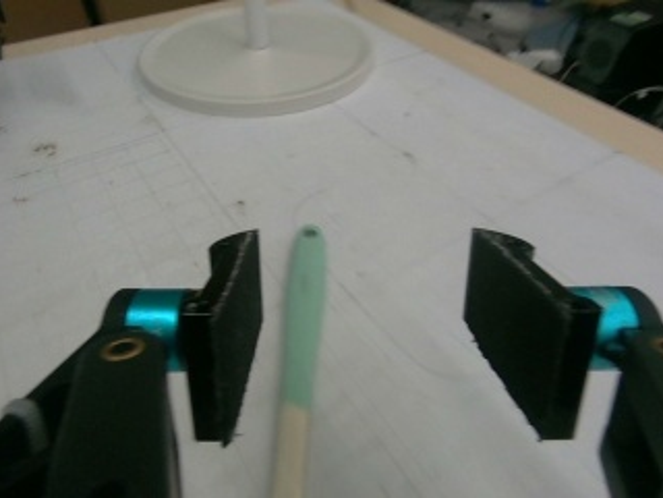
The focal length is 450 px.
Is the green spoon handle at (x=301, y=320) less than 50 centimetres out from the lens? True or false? True
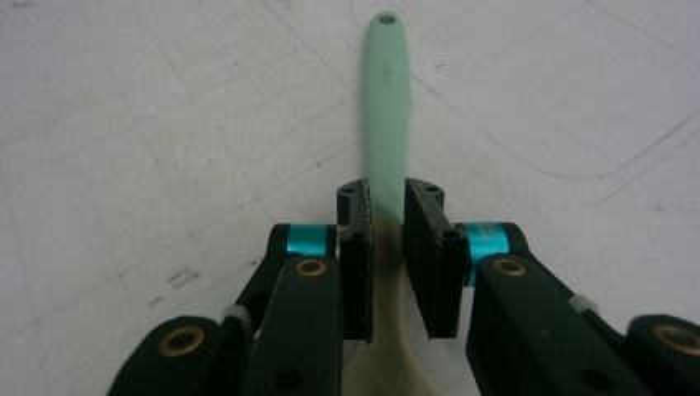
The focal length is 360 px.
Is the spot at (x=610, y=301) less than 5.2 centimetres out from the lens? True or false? False
